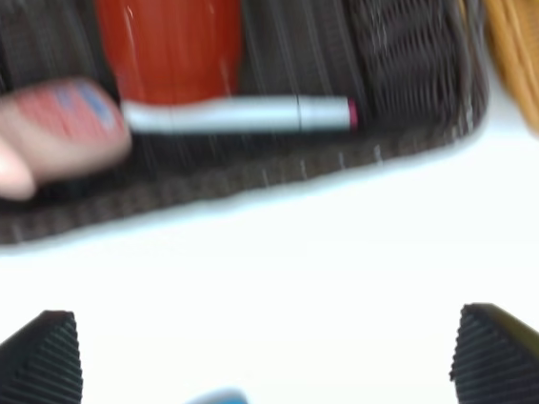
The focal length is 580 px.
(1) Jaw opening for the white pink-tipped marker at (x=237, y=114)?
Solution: 23 millimeters
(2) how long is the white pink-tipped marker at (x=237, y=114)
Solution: 138 millimeters
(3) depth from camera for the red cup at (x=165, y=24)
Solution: 298 millimeters
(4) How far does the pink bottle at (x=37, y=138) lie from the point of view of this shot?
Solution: 296 millimeters
